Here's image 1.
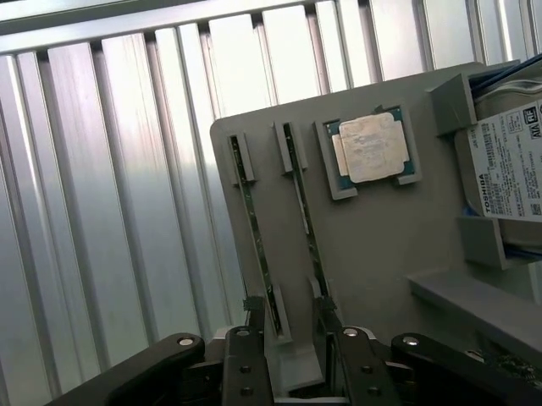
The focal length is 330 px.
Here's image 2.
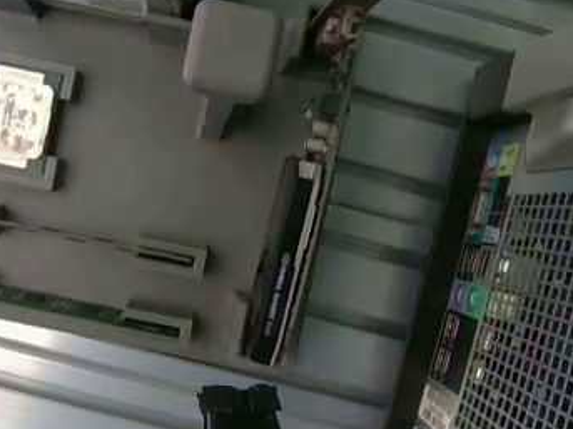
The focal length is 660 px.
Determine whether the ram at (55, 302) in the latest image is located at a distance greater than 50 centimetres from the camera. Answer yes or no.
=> no
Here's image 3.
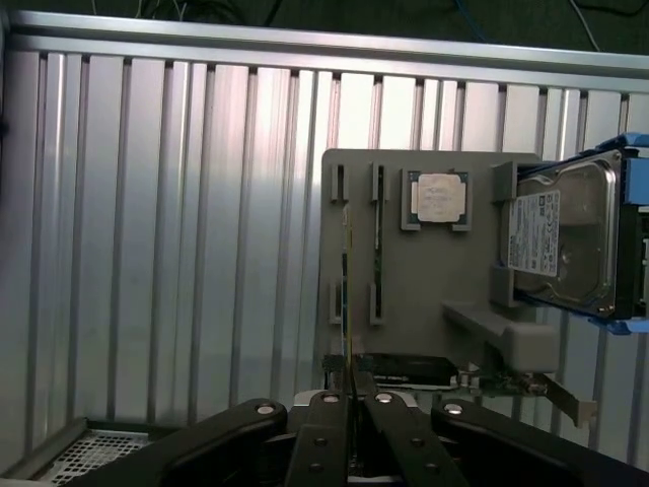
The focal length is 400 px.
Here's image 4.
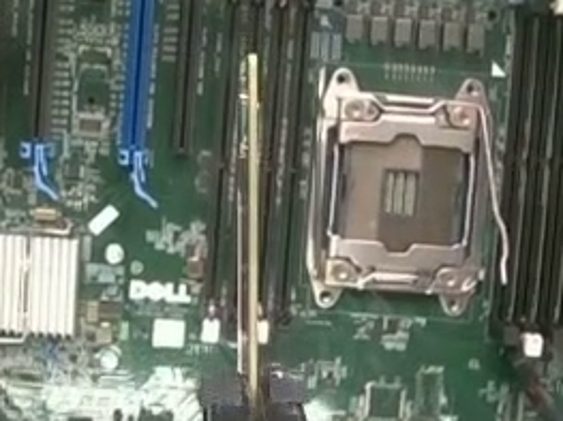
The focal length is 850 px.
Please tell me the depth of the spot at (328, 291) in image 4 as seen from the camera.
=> Close to 37.5 centimetres.
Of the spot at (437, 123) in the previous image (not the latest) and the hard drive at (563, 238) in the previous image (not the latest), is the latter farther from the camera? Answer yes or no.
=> no
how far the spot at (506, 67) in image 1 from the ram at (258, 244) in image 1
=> About 18.7 centimetres, straight-line.
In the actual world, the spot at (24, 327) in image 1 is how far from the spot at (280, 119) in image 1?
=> About 24.4 centimetres apart.
